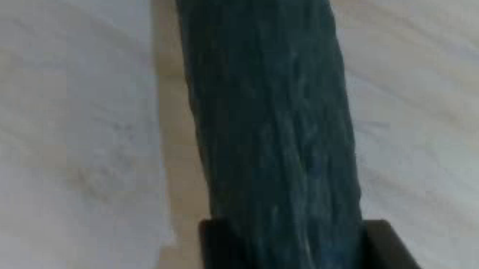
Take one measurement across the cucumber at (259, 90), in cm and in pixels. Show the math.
Real span: about 3.2 cm
Opposite edges: (190, 100), (344, 78)
Span in the image = sqrt((344 - 190)^2 + (100 - 78)^2) = 156 px
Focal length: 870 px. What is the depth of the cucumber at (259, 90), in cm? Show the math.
Depth = focal length * real span / span in the image = 870 * 3.2 / 156 = 17.8 cm
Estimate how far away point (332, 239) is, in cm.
16.4
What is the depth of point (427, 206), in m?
0.256
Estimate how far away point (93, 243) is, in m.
0.259
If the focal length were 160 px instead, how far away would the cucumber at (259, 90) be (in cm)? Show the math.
Depth = focal length * real span / span in the image = 160 * 3.2 / 156 = 3.3 cm
